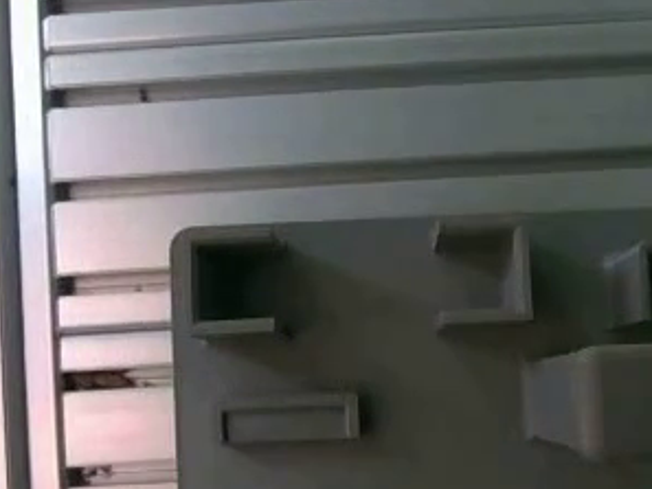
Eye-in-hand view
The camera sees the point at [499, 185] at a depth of 14 inches.
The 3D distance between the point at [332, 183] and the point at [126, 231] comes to 3 inches.
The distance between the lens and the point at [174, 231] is 15 inches.
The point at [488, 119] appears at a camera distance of 14 inches.
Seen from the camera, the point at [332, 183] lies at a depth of 15 inches.
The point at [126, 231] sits 15 inches from the camera.
